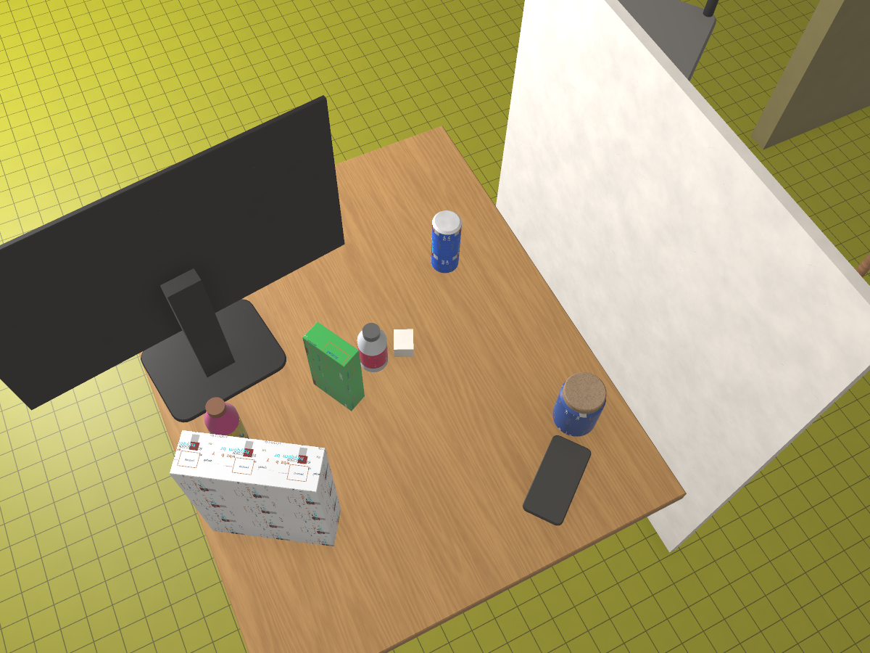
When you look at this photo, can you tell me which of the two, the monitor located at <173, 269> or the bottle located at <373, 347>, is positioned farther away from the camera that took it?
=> the bottle
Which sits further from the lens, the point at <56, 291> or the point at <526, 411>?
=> the point at <526, 411>
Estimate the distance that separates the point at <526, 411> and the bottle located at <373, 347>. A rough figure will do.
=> approx. 0.3 meters
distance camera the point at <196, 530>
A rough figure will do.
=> approx. 2.0 meters
